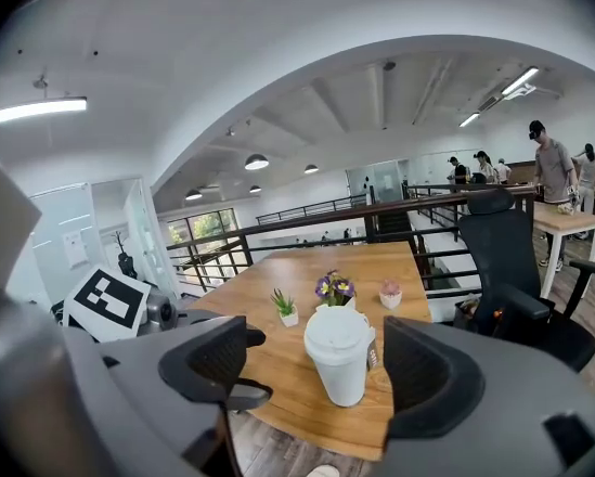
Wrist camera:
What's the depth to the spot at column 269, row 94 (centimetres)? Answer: 113.5 centimetres.
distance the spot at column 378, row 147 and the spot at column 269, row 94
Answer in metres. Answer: 4.925 metres.
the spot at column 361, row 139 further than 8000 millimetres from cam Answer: No.
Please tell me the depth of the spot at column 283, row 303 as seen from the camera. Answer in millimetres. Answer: 444 millimetres.
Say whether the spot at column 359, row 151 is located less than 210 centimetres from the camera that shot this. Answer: No.
